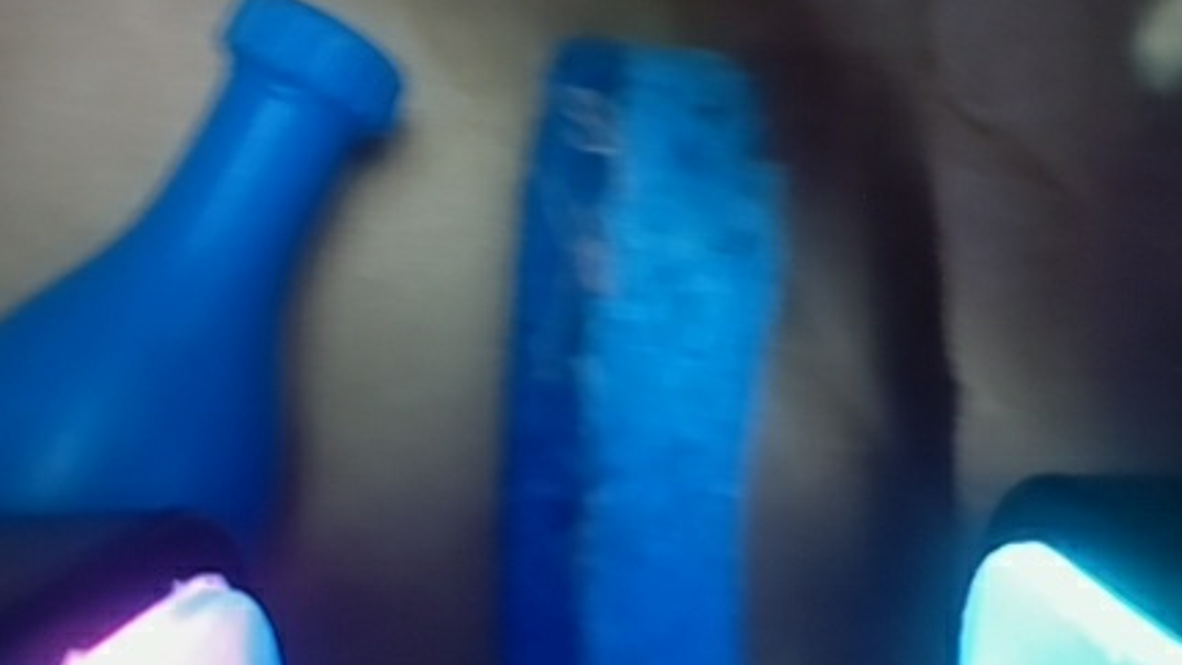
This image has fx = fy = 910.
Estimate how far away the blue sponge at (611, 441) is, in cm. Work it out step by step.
Physical span ≈ 2.2 cm
Edges: (506, 433), (747, 453)
Span in the image = √((747 − 506)² + (453 − 433)²) = 242 px
Depth = focal length × physical span ÷ span in the image = 910 × 2.2 ÷ 242 = 8.3 cm
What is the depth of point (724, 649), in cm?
8.0
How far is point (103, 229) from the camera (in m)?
0.09
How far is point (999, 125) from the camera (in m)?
0.10
